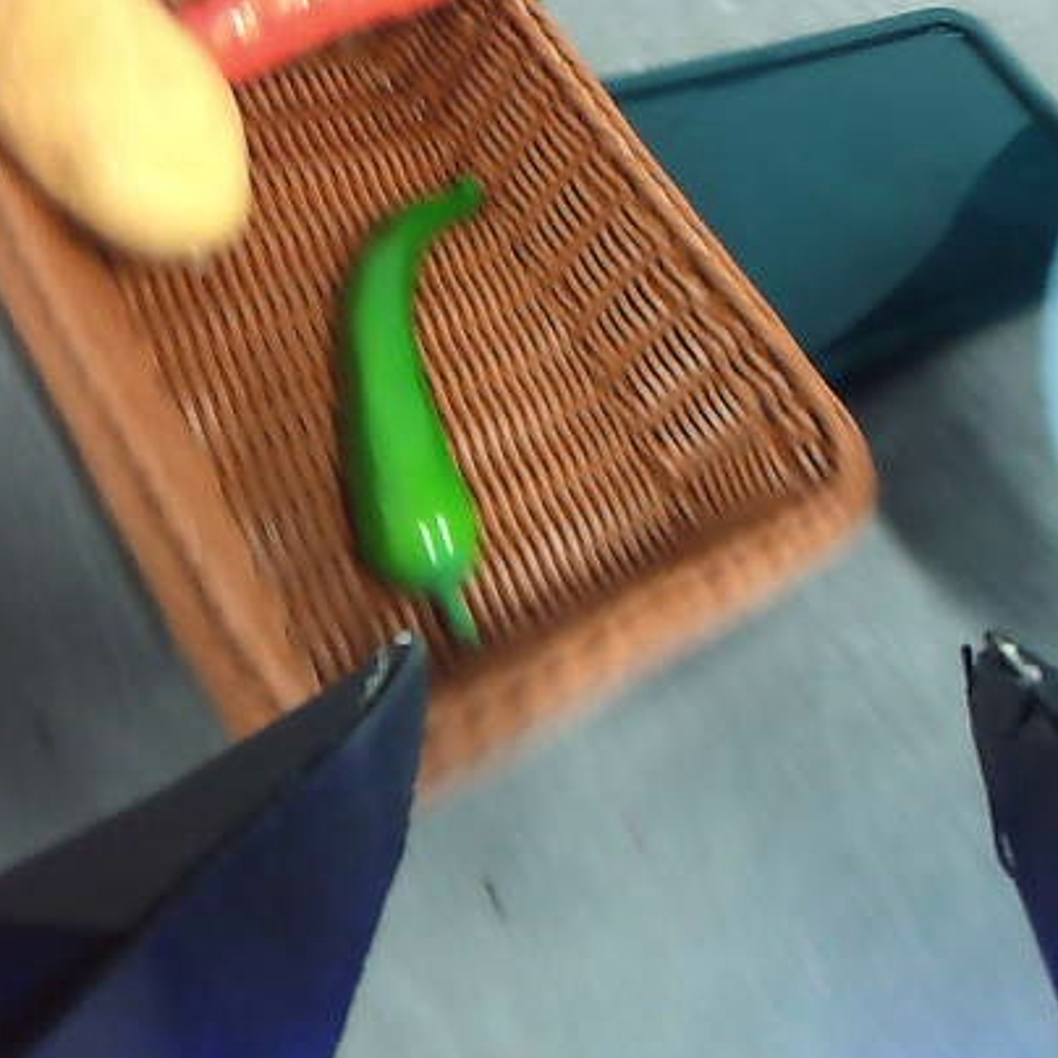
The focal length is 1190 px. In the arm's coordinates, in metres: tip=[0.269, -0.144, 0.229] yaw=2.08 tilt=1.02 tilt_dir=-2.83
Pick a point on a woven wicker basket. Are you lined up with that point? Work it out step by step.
Woven wicker basket: at (687, 370)
Where the gripper would land, going straight down: (441, 1026)
Error right in the image: about 0.050 m
Error up in the image: about 0.190 m
Image right, in the arm's axes = (cos(yaw), sin(yaw)) = (cos(2.08), sin(2.08)) = (-0.487, 0.873)
Image up, in the arm's axes = (-sin(yaw), cos(yaw)) = (-0.873, -0.487)
Move = error right * image right + error up * image up = 0.050 * (-0.487, 0.873) + 0.190 * (-0.873, -0.487) = (-0.190, -0.049) m
Goal = tip + move = (0.269, -0.144) + (-0.190, -0.049) = (0.079, -0.193) m
Length of the move = sqrt((-0.190)^2 + (-0.049)^2) = 0.196 m
Lined up (within 0.02 m)? 0.196 >= 0.02, so no
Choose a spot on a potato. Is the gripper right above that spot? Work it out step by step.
Potato: at (103, 98)
Where the gripper would land, going straight down: (441, 1026)
Error right in the image: about -0.128 m
Error up in the image: about 0.206 m
Image right, in the arm's axes = (cos(yaw), sin(yaw)) = (cos(2.08), sin(2.08)) = (-0.487, 0.873)
Image up, in the arm's axes = (-sin(yaw), cos(yaw)) = (-0.873, -0.487)
Move = error right * image right + error up * image up = -0.128 * (-0.487, 0.873) + 0.206 * (-0.873, -0.487) = (-0.118, -0.212) m
Goal = tip + move = (0.269, -0.144) + (-0.118, -0.212) = (0.151, -0.356) m
Length of the move = sqrt((-0.118)^2 + (-0.212)^2) = 0.243 m
Lined up (within 0.02 m)? 0.243 >= 0.02, so no
